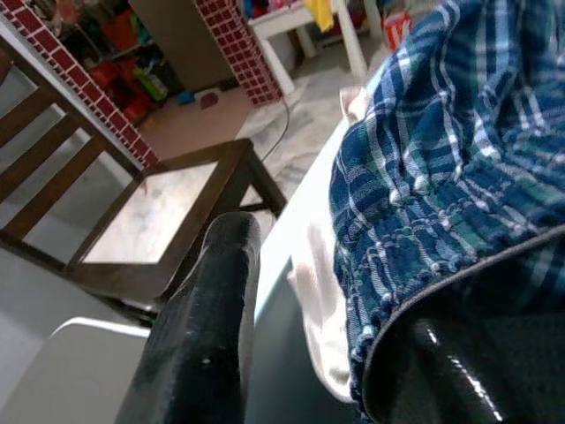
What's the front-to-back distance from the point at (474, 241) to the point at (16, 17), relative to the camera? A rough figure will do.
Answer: 757 millimetres
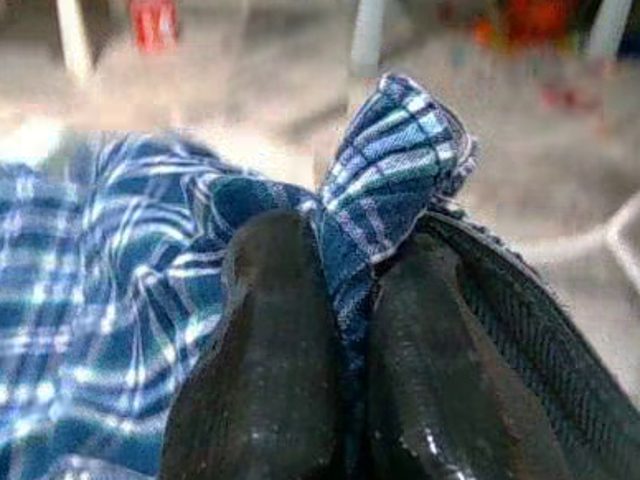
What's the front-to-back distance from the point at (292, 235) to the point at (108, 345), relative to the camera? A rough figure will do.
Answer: 69 millimetres
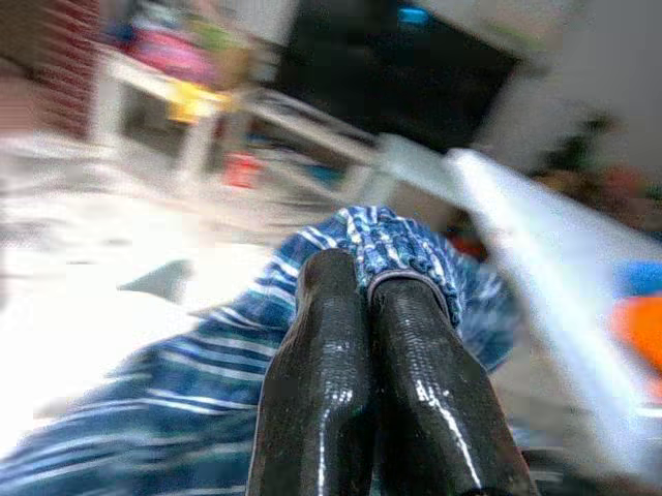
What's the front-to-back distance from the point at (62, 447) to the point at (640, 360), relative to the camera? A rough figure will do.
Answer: 364 millimetres
